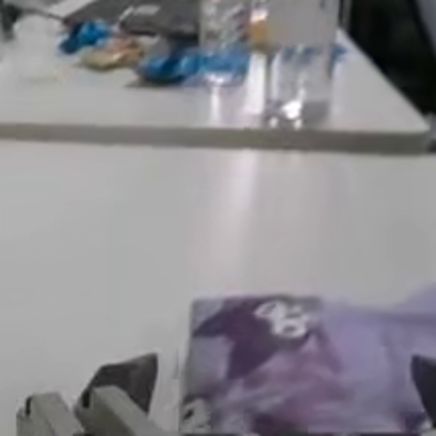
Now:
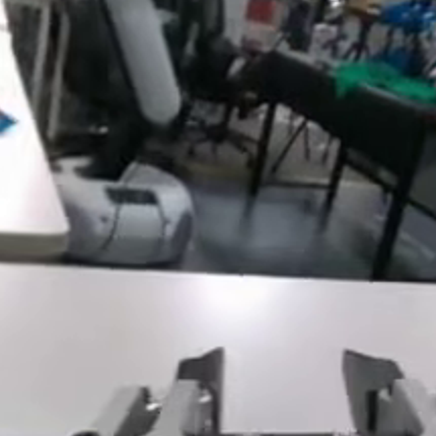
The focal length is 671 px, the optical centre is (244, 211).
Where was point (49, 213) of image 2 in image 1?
[403, 117]
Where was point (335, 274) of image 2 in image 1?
out of view
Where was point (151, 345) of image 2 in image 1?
out of view
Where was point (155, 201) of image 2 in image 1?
out of view
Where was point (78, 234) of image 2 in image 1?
hidden
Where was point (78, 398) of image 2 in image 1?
out of view
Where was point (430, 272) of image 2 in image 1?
out of view
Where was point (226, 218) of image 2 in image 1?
out of view
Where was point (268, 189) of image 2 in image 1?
out of view
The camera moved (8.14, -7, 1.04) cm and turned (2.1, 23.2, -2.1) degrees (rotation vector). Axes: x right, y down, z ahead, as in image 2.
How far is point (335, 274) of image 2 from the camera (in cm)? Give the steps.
Same point in image 1: out of view, so can't triangulate
Depth: about 276.5 cm
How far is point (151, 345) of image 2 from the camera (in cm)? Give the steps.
Same point in image 1: out of view, so can't triangulate
Depth: about 48.7 cm
